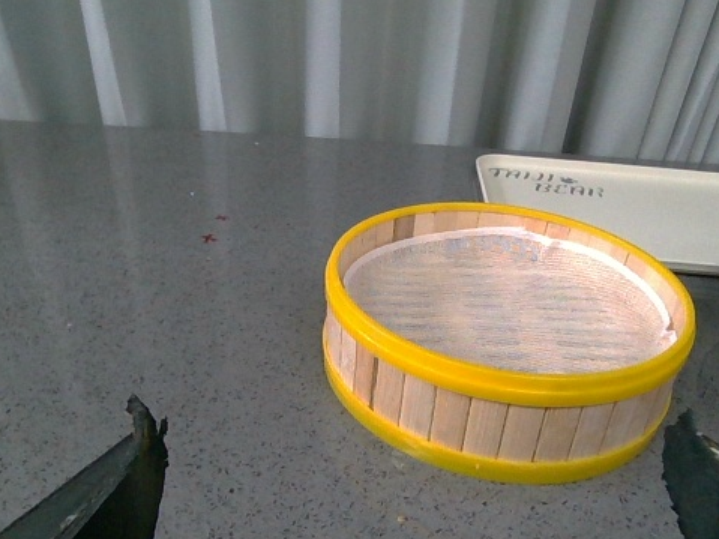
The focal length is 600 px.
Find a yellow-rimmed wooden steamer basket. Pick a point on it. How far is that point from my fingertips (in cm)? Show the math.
Where the fingertips would meet: at (407, 446), depth: about 10.2 cm
Yellow-rimmed wooden steamer basket: at (470, 415), depth: about 28.4 cm
Forward = object depth - fingertip depth = 28.4 - 10.2 = 18.2 cm
Right of the fingertips: about 4.6 cm
Down from the fingertips: about 2.4 cm
Total distance = sqrt(forward^2 + right^2 + down^2) = sqrt(18.2^2 + 4.6^2 + 2.4^2) = 18.9 cm
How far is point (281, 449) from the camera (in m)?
0.31
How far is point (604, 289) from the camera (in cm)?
41.0
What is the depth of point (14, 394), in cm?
34.2
